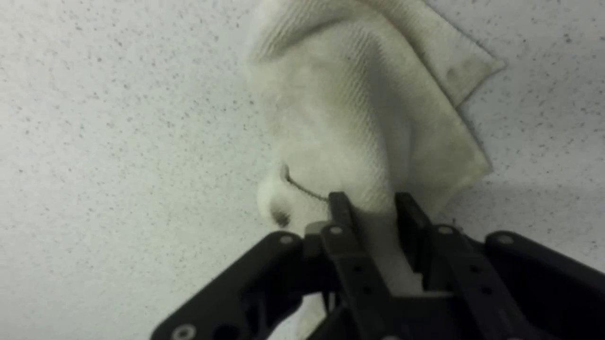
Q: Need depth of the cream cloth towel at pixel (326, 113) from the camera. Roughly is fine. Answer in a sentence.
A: It's 0.16 m away.
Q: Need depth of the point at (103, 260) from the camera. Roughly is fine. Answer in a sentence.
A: It's 0.29 m away.
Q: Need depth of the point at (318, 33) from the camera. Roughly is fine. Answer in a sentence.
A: It's 0.16 m away.
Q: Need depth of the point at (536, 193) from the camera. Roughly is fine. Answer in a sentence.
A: It's 0.21 m away.
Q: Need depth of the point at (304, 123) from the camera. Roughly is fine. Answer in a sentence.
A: It's 0.18 m away.
